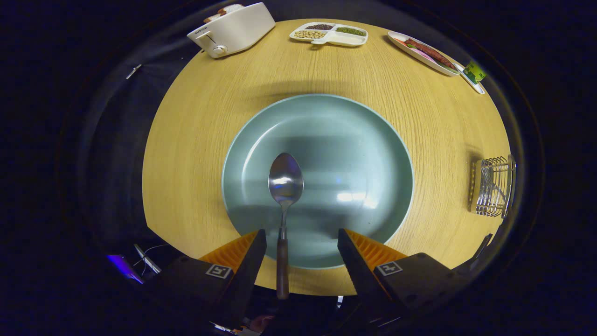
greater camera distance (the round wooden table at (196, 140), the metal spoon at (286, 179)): The round wooden table
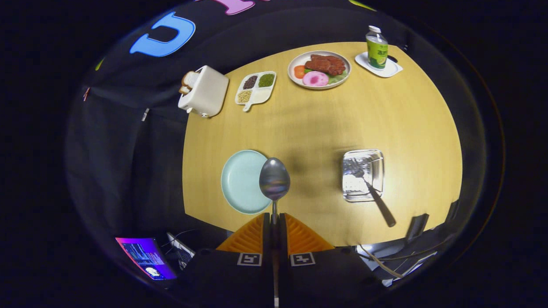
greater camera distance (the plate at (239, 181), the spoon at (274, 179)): The plate
